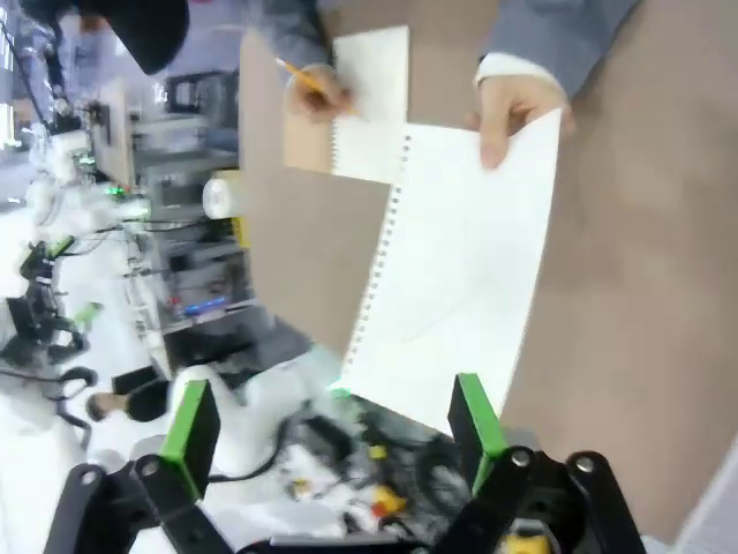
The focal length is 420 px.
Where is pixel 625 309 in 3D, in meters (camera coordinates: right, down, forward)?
(0.250, 0.023, 0.355)

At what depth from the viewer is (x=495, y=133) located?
27.0 centimetres

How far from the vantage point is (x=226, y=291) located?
3.17 m

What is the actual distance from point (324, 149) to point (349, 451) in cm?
79.3

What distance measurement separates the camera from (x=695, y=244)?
288mm

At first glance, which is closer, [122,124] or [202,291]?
[122,124]

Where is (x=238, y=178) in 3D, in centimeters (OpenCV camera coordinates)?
(-66.9, -54.8, 202.2)

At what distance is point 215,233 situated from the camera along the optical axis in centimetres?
263.6

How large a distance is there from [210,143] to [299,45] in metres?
2.69

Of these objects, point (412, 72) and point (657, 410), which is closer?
point (657, 410)

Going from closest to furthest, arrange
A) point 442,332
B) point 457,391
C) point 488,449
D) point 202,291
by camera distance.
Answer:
point 488,449, point 457,391, point 442,332, point 202,291

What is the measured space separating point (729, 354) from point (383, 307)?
1.065ft

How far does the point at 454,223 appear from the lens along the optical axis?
0.946 ft

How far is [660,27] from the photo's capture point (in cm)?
25.2

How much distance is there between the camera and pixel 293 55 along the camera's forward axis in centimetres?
53.1

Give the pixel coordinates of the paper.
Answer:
(461, 266)

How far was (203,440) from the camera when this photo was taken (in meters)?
0.11

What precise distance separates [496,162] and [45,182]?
2.54m
